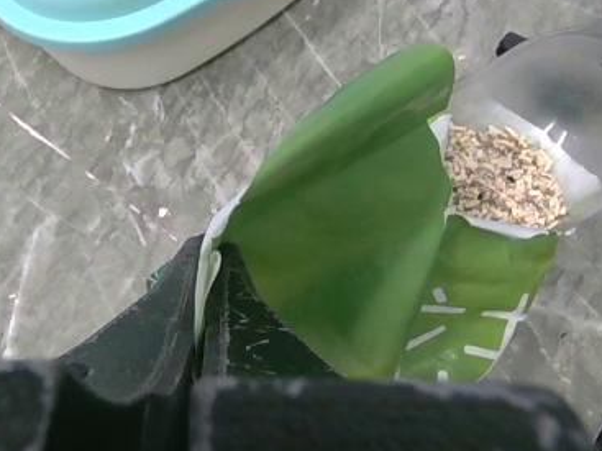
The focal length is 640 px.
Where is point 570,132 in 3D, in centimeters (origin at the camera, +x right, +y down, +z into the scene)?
(8.7, -3.1, 21.5)

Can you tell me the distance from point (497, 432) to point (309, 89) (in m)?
0.40

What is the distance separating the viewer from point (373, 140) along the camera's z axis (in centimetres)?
14.5

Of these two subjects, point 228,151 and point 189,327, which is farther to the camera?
point 228,151

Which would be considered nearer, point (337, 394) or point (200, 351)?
point (337, 394)

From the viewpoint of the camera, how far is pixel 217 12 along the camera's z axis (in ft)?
1.22

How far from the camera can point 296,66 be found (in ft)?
1.39

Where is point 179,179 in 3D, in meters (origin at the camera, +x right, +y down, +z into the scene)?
(-0.076, -0.029, 0.395)

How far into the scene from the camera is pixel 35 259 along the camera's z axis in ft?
1.24

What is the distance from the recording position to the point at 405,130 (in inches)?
5.92

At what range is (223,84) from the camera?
42.1 centimetres

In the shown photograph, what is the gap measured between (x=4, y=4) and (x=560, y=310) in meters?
0.34

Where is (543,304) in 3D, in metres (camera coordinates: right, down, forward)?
(0.128, 0.041, 0.357)

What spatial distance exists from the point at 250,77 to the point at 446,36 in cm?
13.4

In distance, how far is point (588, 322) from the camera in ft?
1.16

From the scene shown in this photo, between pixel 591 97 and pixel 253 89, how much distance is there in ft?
0.80

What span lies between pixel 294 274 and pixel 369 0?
0.33 meters

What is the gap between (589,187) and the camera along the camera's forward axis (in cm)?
21.5

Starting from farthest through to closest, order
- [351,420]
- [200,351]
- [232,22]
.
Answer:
[232,22]
[200,351]
[351,420]

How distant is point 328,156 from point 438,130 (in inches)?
1.34

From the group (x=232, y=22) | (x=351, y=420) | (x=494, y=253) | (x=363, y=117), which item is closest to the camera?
(x=351, y=420)

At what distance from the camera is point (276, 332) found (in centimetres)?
9.3

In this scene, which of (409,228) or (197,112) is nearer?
(409,228)
